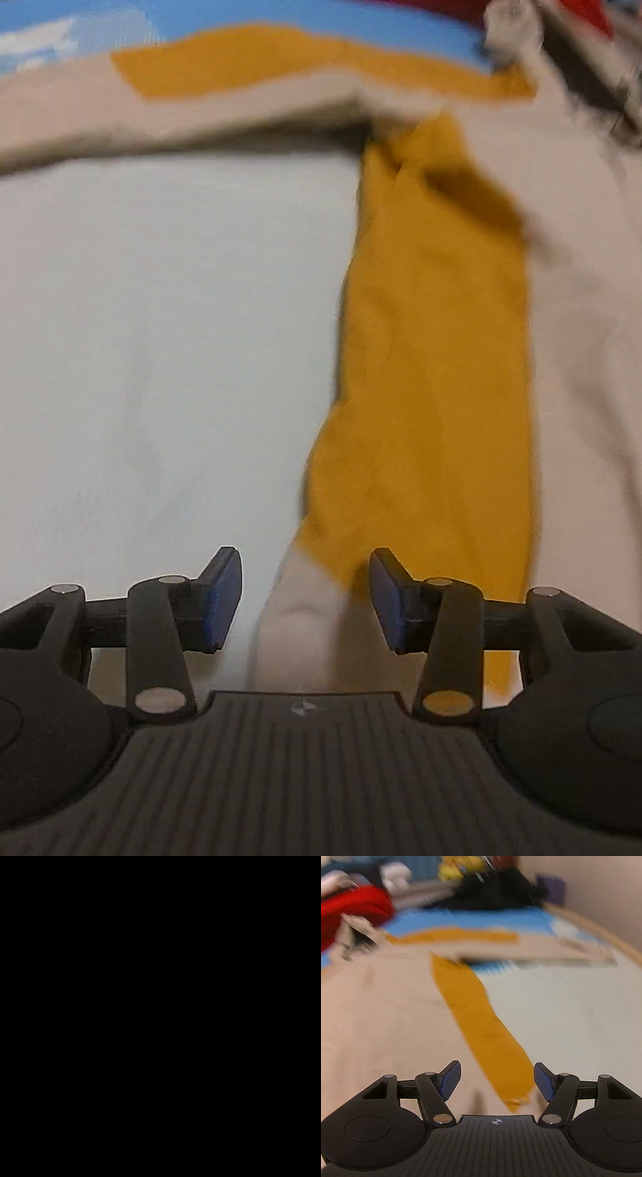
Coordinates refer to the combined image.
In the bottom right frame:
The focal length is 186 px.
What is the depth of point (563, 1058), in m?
0.253
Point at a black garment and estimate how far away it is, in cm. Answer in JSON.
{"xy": [499, 892], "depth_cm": 77.2}
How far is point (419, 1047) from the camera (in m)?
0.240
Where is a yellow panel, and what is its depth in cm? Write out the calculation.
Location: (480, 1024)
Opposite edges: (465, 1039), (498, 1018)
Apparent size = √((498 - 465)² + (1039 - 1018)²) = 39 px
Real size ≈ 5.8 cm
Depth = focal length · real size / apparent size = 186 · 5.8 / 39 = 27.7 cm
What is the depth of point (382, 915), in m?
0.615
